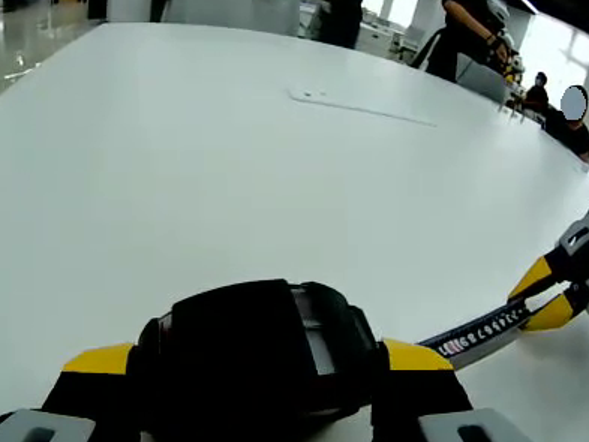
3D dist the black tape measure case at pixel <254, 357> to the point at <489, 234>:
33.3 centimeters.
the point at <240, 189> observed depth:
26.0 centimeters.
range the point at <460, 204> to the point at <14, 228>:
44.1 centimeters.
